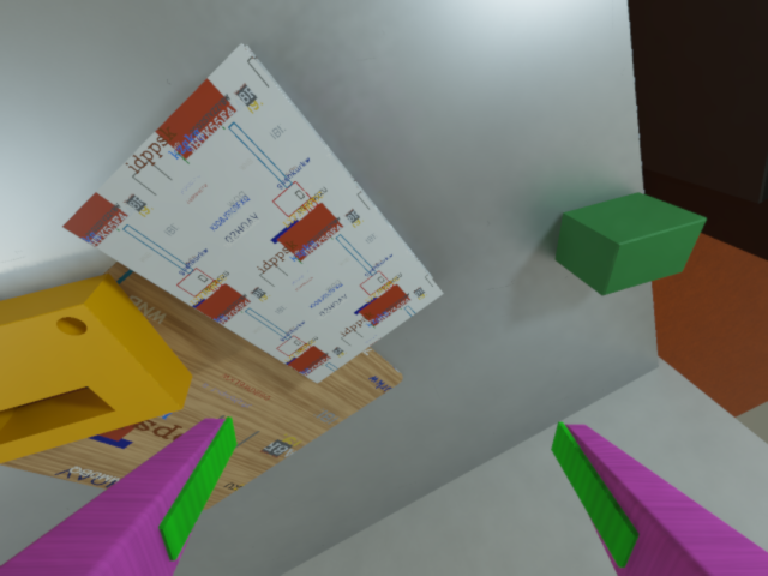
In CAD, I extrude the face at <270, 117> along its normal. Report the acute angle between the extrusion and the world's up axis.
0°
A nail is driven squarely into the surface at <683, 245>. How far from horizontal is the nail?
90°
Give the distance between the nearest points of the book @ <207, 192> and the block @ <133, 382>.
2.9 cm
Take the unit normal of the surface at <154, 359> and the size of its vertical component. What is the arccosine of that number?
90°
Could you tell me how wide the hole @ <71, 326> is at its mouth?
1.4 cm
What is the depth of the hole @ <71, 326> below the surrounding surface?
0.8 cm
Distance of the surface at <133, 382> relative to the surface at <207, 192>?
14.9 cm
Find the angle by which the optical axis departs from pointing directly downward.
37°
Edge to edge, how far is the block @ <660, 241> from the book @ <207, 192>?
11.8 cm
